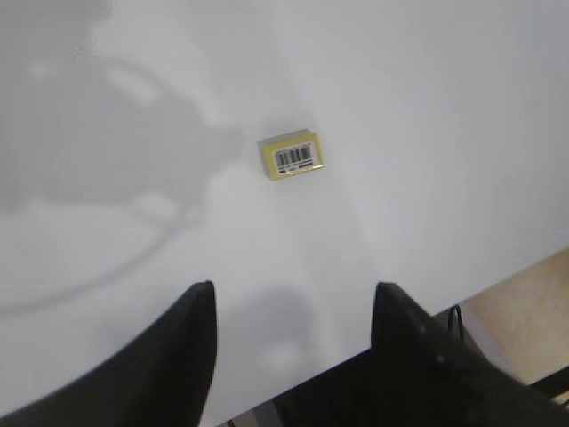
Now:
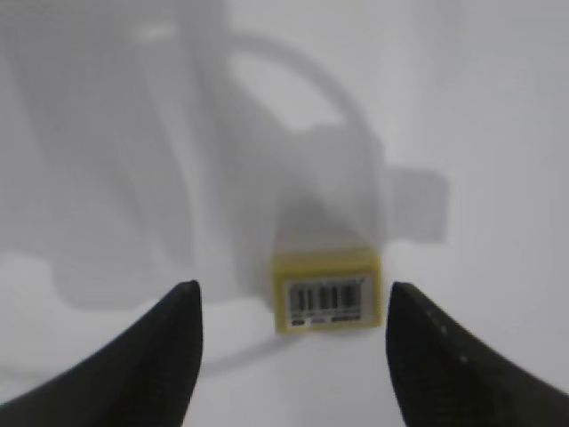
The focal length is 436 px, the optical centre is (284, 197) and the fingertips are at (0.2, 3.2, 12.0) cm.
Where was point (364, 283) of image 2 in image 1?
[310, 145]
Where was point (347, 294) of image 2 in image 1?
[303, 152]
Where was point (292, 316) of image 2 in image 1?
[278, 169]
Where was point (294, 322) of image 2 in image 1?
[280, 172]
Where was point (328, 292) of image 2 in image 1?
[294, 153]
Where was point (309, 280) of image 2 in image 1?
[284, 148]
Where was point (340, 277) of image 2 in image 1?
[298, 144]
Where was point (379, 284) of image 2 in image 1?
[318, 144]
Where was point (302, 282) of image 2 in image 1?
[280, 150]
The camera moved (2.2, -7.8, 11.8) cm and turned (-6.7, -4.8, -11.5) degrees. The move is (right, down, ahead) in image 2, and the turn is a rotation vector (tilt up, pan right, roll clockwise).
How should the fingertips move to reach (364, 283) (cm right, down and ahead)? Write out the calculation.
Match in image 1: (310, 145)
Lens distortion: small
Without the rotation = (310, 145) rotated by (6.7, 4.8, 11.5) degrees = (363, 102)
Disparity in y = 102 - 283 = -181 px
Pixels from centre = 102 - 197 = -95 px
Depth = (focal length × move down - pixels from centre × move ahead) / disparity = (436 × (-7.8) - (-95) × 11.8) / (-181) = (-3400.8 - (-1121)) / (-181) = -2279.8 / (-181) = 12.6 cm
Right of the camera = (x - centre x) × depth / focal length = (364 - 284) × 12.6 / 436 = 2.3 cm
Down from the camera = (y - centre y) × depth / focal length = (283 - 197) × 12.6 / 436 = 2.5 cm
Offset = (right, down, depth) - fingertips = (2.3, 2.5, 12.6) - (0.2, 3.2, 12.0) = (2.1, -0.7, 0.6) cm
Between the fingers? maybe
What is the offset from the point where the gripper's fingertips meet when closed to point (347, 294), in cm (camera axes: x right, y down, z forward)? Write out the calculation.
Match in image 1: (303, 152)
Lens distortion: small
Without the rotation = (303, 152) rotated by (6.7, 4.8, 11.5) degrees = (354, 108)
Disparity in y = 108 - 294 = -186 px
Pixels from centre = 108 - 197 = -89 px
Depth = (focal length × move down - pixels from centre × move ahead) / disparity = (436 × (-7.8) - (-89) × 11.8) / (-186) = (-3400.8 - (-1050.2)) / (-186) = -2350.6 / (-186) = 12.6 cm
Right of the camera = (x - centre x) × depth / focal length = (347 - 284) × 12.6 / 436 = 1.8 cm
Down from the camera = (y - centre y) × depth / focal length = (294 - 197) × 12.6 / 436 = 2.8 cm
Offset = (right, down, depth) - fingertips = (1.8, 2.8, 12.6) - (0.2, 3.2, 12.0) = (1.6, -0.4, 0.6) cm
Between the fingers? maybe
